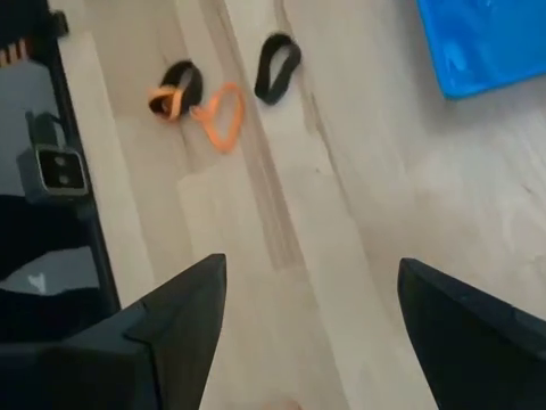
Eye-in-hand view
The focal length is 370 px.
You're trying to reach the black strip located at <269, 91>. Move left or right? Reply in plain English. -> For the black strip located at <269, 91>, it's left.
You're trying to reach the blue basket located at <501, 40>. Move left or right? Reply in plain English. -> For the blue basket located at <501, 40>, it's right.
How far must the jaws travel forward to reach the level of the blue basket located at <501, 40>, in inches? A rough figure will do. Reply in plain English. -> 7 in ahead.
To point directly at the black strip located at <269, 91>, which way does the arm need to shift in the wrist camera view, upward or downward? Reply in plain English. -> Shift up, then it points at the black strip located at <269, 91>.
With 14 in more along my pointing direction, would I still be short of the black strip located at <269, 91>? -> no
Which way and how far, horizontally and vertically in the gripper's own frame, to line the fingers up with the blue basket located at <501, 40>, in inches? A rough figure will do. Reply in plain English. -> The in-plane displacement from the gripper axis to the blue basket located at <501, 40> amounts to 5 in to the right and 3 in up.
